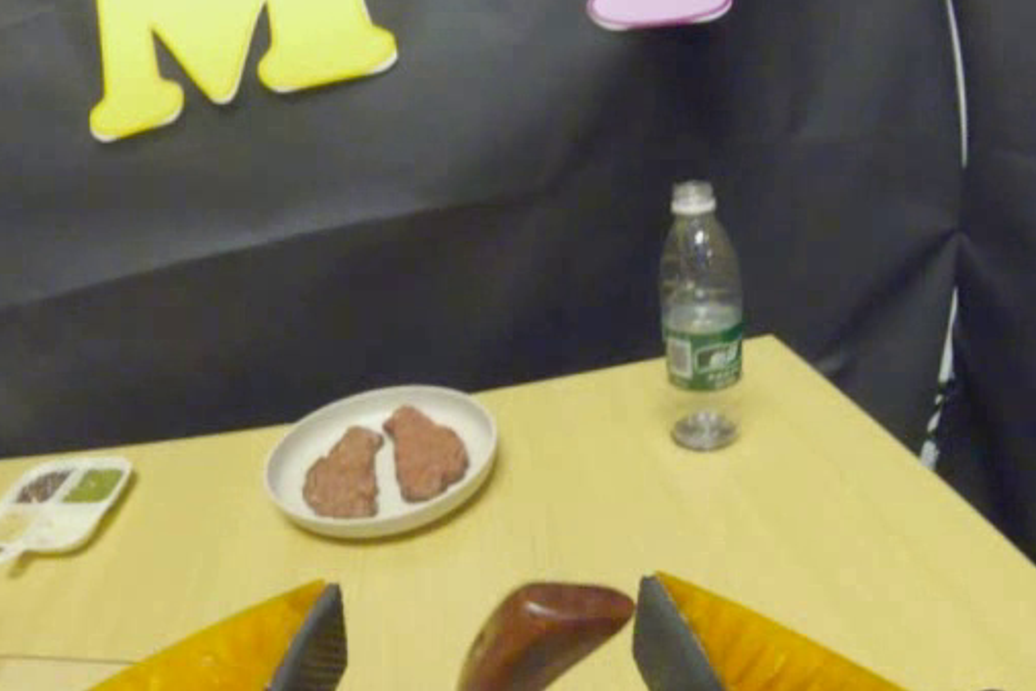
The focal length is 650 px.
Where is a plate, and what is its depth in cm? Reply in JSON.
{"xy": [448, 407], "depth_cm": 57.6}
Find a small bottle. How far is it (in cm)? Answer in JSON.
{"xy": [701, 285], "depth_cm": 43.0}
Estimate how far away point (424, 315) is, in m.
0.717
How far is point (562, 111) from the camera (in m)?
0.651
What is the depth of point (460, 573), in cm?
40.3
